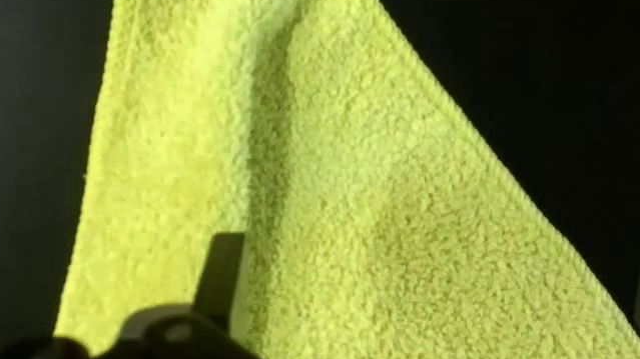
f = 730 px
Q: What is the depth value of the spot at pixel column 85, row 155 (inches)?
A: Around 8.6 in.
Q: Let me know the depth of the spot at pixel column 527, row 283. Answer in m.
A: Around 0.230 m.
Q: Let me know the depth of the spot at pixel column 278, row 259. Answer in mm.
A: Around 218 mm.
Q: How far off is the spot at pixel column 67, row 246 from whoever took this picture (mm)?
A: Around 222 mm.
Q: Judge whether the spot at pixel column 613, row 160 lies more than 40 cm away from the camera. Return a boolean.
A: False
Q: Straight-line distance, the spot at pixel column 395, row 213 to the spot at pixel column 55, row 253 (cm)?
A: Around 10.3 cm.
